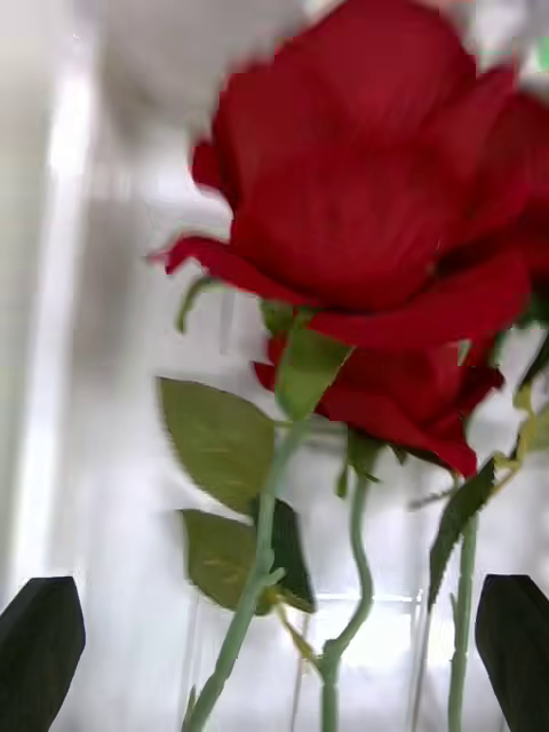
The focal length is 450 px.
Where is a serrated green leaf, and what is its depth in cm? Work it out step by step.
Location: (229, 448)
Endpoints: (165, 418), (267, 469)
Span in pixels = sqrt((267 - 165)^2 + (469 - 418)^2) = 114 px
Actual span ≈ 4.7 cm
Distance from the camera = focal length * actual span / span in pixels = 450 * 4.7 / 114 = 18.6 cm
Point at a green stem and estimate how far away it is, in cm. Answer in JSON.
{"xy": [275, 478], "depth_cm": 17.5}
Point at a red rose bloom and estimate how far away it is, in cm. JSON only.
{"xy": [429, 400], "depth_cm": 14.0}
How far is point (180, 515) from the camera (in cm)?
19.2
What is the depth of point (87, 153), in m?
0.155
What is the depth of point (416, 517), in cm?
21.0
